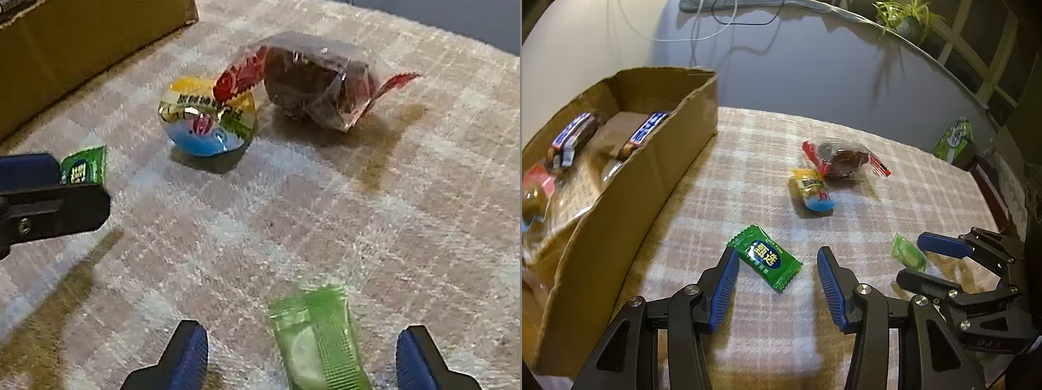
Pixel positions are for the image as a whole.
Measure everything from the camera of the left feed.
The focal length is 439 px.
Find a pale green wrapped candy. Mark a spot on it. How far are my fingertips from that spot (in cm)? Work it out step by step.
Where the fingertips would meet: pixel (301, 344), depth ≈ 12.9 cm
Pale green wrapped candy: pixel (322, 360), depth ≈ 12.5 cm
Forward = object depth - fingertip depth = 12.5 - 12.9 = -0.4 cm
Right of the fingertips ≈ 0.6 cm
Down from the fingertips ≈ 0.4 cm
Total distance = sqrt(forward^2 + right^2 + down^2) = sqrt((-0.4)^2 + 0.6^2 + 0.4^2) = 0.8 cm
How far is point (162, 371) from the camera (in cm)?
9.4
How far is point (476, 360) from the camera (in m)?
0.122
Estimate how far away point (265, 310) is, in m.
0.142
